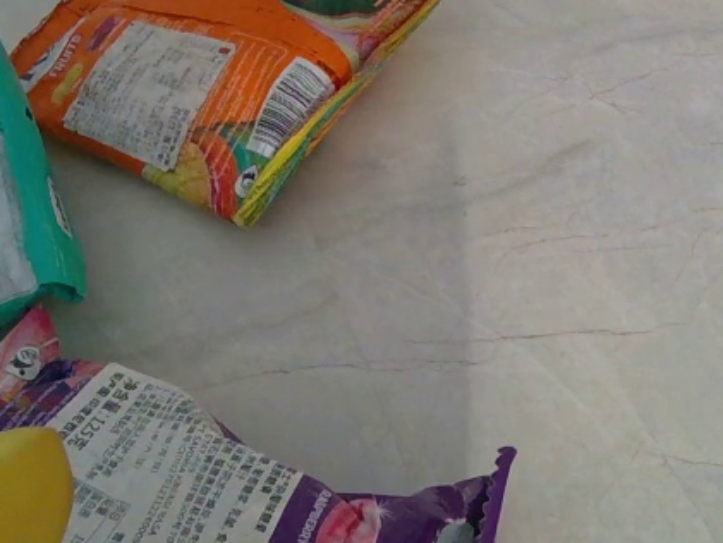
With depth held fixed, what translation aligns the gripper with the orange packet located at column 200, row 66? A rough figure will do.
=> 68 millimetres left, then 14 millimetres up
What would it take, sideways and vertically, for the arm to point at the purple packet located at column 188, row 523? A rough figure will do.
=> 40 millimetres left, then 36 millimetres down
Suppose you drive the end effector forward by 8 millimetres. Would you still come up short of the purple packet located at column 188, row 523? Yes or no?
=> yes
